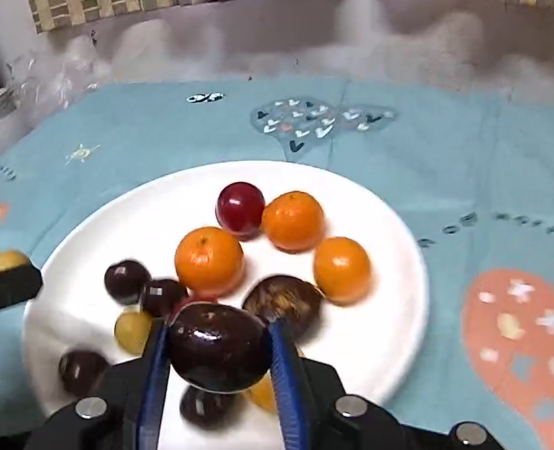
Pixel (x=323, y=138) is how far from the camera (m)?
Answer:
0.391 m
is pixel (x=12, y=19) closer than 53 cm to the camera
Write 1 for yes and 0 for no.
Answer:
0
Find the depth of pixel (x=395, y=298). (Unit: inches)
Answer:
9.0 in
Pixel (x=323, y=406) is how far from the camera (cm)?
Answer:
8.0 cm
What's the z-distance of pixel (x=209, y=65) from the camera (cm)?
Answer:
105.2 cm
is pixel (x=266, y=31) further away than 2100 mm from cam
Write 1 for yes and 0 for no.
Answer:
0
